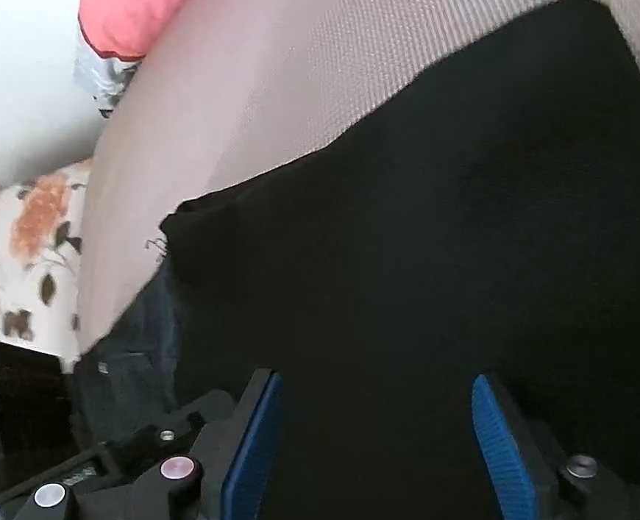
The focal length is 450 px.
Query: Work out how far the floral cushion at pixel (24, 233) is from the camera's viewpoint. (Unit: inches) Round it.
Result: 28 inches
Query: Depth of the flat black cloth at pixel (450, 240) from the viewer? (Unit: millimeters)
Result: 140 millimeters
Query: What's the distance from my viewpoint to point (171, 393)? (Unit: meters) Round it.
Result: 0.30 meters
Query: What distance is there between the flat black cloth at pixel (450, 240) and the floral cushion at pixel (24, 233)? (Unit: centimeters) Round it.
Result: 83 centimeters
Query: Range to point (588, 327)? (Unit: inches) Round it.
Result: 4 inches
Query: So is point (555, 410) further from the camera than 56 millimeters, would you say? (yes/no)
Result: yes
